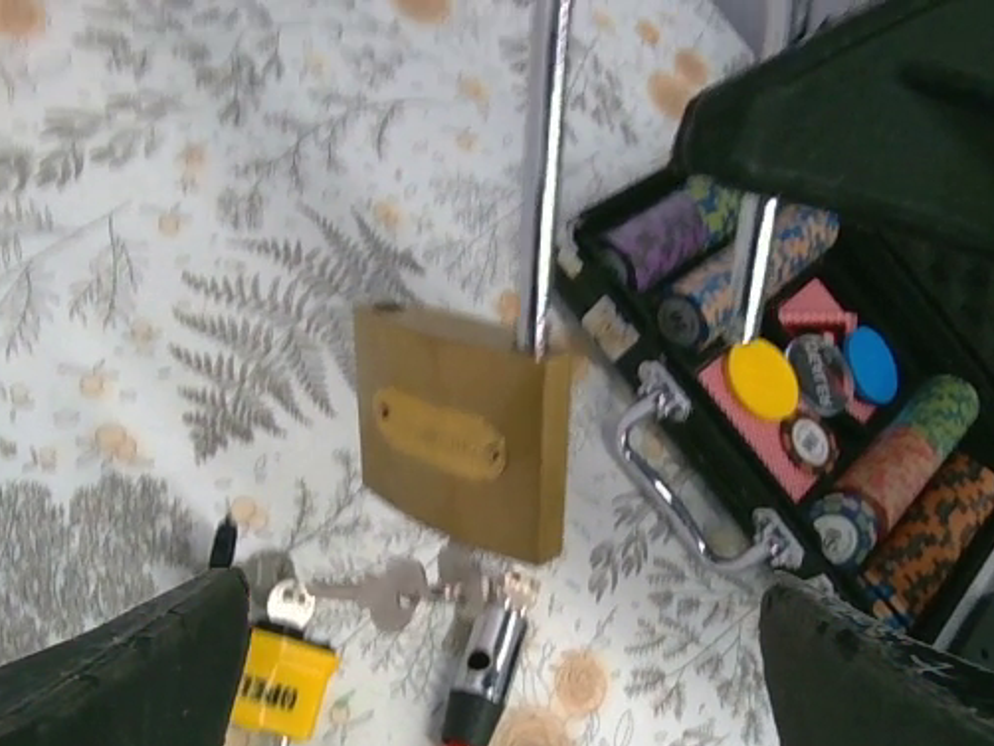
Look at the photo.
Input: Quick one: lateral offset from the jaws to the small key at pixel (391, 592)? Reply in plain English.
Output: The sideways correction needed to align the end effector with the small key at pixel (391, 592) is 5.0 cm to the left.
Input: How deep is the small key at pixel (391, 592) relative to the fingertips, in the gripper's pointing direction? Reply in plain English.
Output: The approach depth from the fingertips to the small key at pixel (391, 592) is about 12.2 cm.
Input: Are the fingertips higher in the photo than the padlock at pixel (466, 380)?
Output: No.
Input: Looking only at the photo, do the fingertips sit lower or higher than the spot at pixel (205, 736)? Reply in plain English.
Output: In the photo, the fingertips appear higher than the spot at pixel (205, 736).
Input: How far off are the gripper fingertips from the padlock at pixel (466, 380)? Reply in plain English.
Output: The distance from the fingertips to the padlock at pixel (466, 380) is 4.1 cm.
